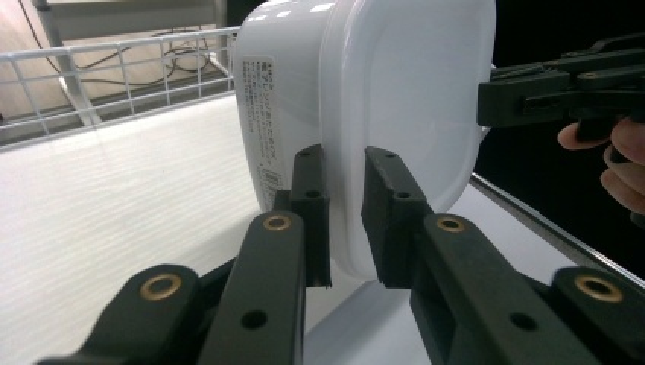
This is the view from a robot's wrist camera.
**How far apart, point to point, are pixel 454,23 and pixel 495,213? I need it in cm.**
About 46.5 cm apart.

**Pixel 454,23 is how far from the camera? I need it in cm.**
That's 15.8 cm.

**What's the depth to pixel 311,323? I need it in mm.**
I'd say 340 mm.

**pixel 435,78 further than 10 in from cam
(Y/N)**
N

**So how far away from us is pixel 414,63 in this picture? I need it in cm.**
Depth: 15.7 cm.

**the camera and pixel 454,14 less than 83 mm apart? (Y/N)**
N

